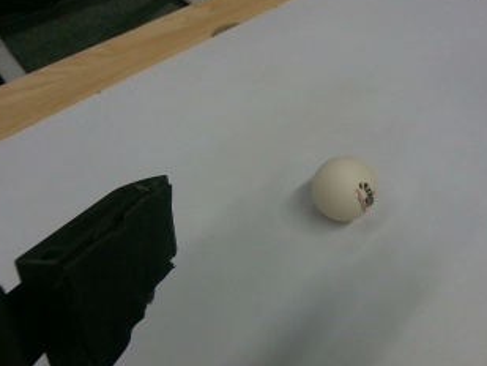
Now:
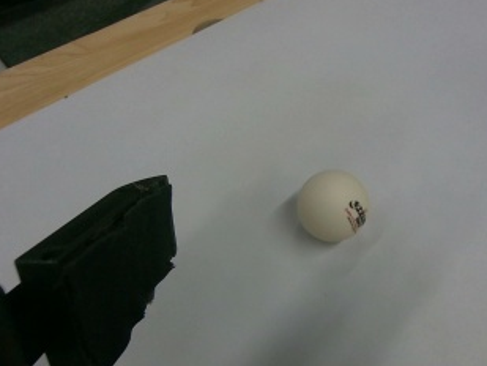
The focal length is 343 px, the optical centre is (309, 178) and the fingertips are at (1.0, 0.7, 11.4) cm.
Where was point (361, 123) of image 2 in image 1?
[369, 119]
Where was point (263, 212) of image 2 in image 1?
[275, 200]
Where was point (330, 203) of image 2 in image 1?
[342, 183]
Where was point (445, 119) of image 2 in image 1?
[447, 117]
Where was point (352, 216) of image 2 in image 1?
[361, 196]
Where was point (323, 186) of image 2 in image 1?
[336, 169]
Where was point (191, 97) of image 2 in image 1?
[211, 94]
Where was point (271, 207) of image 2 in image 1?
[284, 194]
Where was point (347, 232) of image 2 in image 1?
[357, 212]
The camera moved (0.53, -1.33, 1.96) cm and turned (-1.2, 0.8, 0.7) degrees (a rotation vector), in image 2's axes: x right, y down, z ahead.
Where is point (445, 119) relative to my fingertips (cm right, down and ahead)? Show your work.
Same point in image 1: (447, 117)
Lens distortion: small, but the point shifts too little to triangulate reliably
Estimated depth ≈ 26.3 cm
Right of the camera = (x - centre x) × depth / focal length = (445 - 309) × 26.3 / 343 = 10.4 cm
Down from the camera = (y - centre y) × depth / focal length = (119 - 178) × 26.3 / 343 = -4.5 cm
Offset = (right, down, depth) - fingertips = (10.4, -4.5, 26.3) - (1.0, 0.7, 11.4) = (9.4, -5.2, 14.9) cm
Would the fingertips close on that exact spot? no
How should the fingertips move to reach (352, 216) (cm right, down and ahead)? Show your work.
Same point in image 1: (361, 196)
Lens distortion: small
With the camera's turn undone = (361, 196) rotated by (1.2, -0.8, -0.7) degrees = (356, 188)
Shift in y = 188 - 216 = -28 px
Pixels from centre = 188 - 178 = 10 px
Depth = (focal length × move down - pixels from centre × move ahead) / shift = (343 × (-1.33) - 10 × 1.96) / (-28) = (-456.19 - 19.6) / (-28) = -475.79 / (-28) = 17.0 cm
Right of the camera = (x - centre x) × depth / focal length = (352 - 309) × 17.0 / 343 = 2.1 cm
Down from the camera = (y - centre y) × depth / focal length = (216 - 178) × 17.0 / 343 = 1.9 cm
Offset = (right, down, depth) - fingertips = (2.1, 1.9, 17.0) - (1.0, 0.7, 11.4) = (1.1, 1.2, 5.6) cm
Would the fingertips close on that exact spot? no
